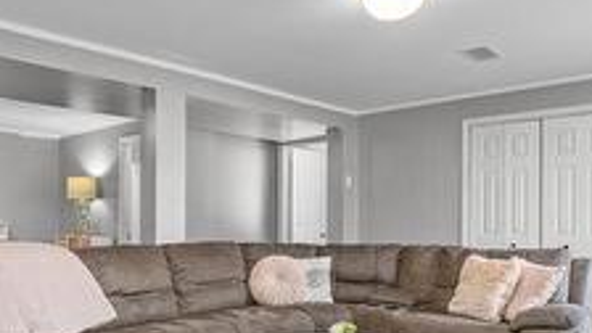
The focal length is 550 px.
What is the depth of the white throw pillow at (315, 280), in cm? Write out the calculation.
Edge pixels: (315, 257), (318, 303)
True size ≈ 36.5 cm
Size in the image = √((318 − 315)² + (303 − 257)²) = 46 px
Distance from the camera = focal length × true size / size in the image = 550 × 36.5 / 46 = 436.4 cm
